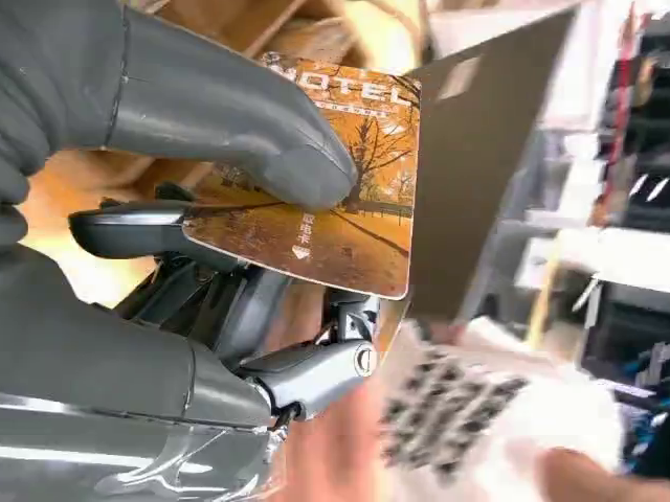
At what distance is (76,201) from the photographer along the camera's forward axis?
0.953 feet

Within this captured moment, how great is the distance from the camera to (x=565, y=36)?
15.26 inches

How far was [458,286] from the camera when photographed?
0.293m

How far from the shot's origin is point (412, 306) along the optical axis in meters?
0.308

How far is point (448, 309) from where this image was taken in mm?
285
